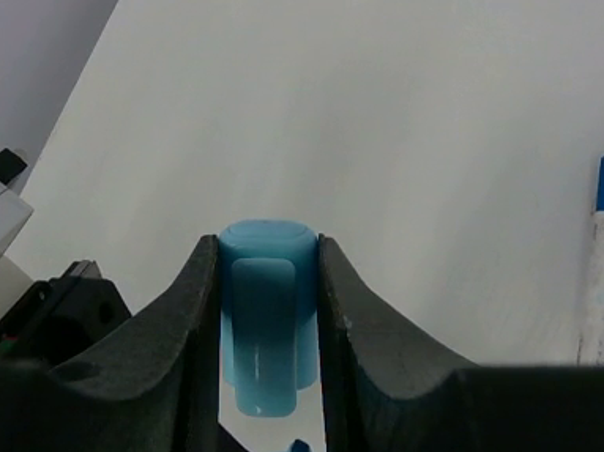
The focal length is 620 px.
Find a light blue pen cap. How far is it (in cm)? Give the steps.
Position in the image: (267, 254)
Edge pixels: (268, 221), (268, 414)
Size in pixels = 414 - 221 = 193 px
Actual size ≈ 4.5 cm
Distance from the camera = focal length · actual size / size in pixels = 620 · 4.5 / 193 = 14.5 cm
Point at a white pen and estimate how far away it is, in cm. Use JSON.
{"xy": [603, 296], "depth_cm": 29.9}
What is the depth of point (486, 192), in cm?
36.3
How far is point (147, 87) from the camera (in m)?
0.586
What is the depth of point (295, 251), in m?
0.135
